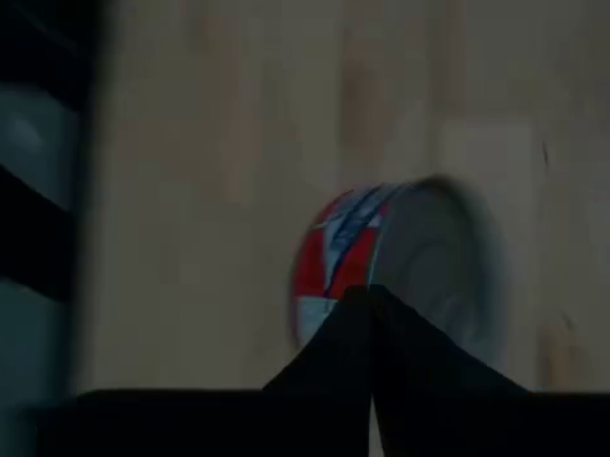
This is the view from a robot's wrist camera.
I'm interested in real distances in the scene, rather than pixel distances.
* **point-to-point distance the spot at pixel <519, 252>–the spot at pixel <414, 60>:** 4.2 inches.
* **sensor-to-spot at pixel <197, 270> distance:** 9.0 inches.
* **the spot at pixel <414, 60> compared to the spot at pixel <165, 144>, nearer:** The spot at pixel <414, 60>.
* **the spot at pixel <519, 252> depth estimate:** 7.3 inches.
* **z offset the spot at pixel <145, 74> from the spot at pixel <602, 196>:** 2.9 inches.
